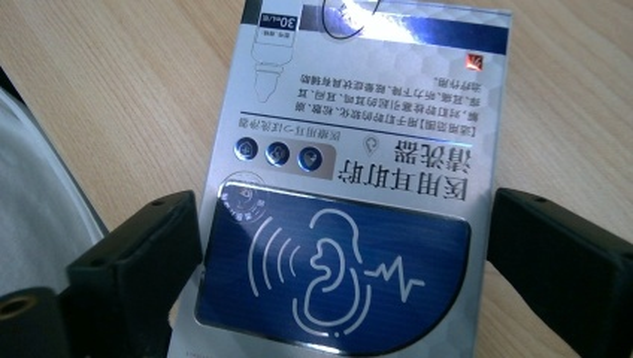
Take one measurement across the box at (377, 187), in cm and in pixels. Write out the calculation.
Real span ≈ 8.4 cm
Edges: (209, 170), (492, 199)
Apparent span = sqrt((492 - 209)^2 + (199 - 170)^2) = 284 px
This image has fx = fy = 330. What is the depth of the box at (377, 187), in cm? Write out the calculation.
Depth = focal length * real span / apparent span = 330 * 8.4 / 284 = 9.8 cm
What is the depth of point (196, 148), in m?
0.141
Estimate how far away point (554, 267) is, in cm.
6.7
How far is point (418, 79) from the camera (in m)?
0.099
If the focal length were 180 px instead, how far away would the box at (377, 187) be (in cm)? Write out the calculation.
Depth = focal length * real span / apparent span = 180 * 8.4 / 284 = 5.3 cm
